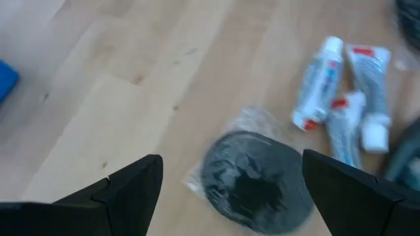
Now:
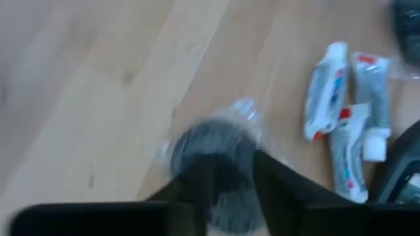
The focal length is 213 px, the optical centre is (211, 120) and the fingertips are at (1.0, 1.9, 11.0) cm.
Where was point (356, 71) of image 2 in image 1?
[352, 63]
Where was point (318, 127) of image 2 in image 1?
[309, 115]
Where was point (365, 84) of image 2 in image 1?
[361, 75]
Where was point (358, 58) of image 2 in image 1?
[353, 50]
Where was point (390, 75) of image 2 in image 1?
[396, 66]
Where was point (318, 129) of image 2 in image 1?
[309, 117]
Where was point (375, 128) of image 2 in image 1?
[372, 115]
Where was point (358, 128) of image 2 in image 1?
[355, 116]
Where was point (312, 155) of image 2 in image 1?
[310, 144]
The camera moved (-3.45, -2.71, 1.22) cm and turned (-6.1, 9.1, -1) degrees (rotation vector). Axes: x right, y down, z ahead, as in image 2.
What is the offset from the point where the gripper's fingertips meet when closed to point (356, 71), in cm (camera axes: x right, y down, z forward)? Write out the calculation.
Same point in image 1: (352, 63)
Lens distortion: small
Without the rotation = (352, 63) rotated by (6.1, -9.1, 1) degrees = (312, 46)
Parallax in x = 312 - 356 = -44 px
Pixels from centre = 312 - 211 = 101 px
Depth = (focal length · move right - pixels from centre · move ahead) / parallax = (213 · (-3.45) - 101 · 1.22) / (-44) = (-734.85 - 123.22) / (-44) = -858.07 / (-44) = 19.5 cm
Right of the camera ≈ 13.4 cm
Down from the camera ≈ -4.6 cm
Offset = (right, down, depth) - fingertips = (13.4, -4.6, 19.5) - (1.0, 1.9, 11.0) = (12.4, -6.5, 8.5) cm
Would closing now pinch that exact spot? no
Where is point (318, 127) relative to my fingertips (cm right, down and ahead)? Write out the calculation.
Same point in image 1: (309, 115)
Lens distortion: small
Without the rotation = (309, 115) rotated by (6.1, -9.1, 1) degrees = (271, 94)
Parallax in x = 271 - 318 = -47 px
Pixels from centre = 271 - 211 = 60 px
Depth = (focal length · move right - pixels from centre · move ahead) / parallax = (213 · (-3.45) - 60 · 1.22) / (-47) = (-734.85 - 73.2) / (-47) = -808.05 / (-47) = 17.2 cm
Right of the camera = (x - centre x) · depth / focal length = (318 - 211) · 17.2 / 213 = 8.6 cm
Down from the camera = (y - centre y) · depth / focal length = (127 - 120) · 17.2 / 213 = 0.6 cm
Offset = (right, down, depth) - fingertips = (8.6, 0.6, 17.2) - (1.0, 1.9, 11.0) = (7.6, -1.3, 6.2) cm
Would closing now pinch that exact spot? no
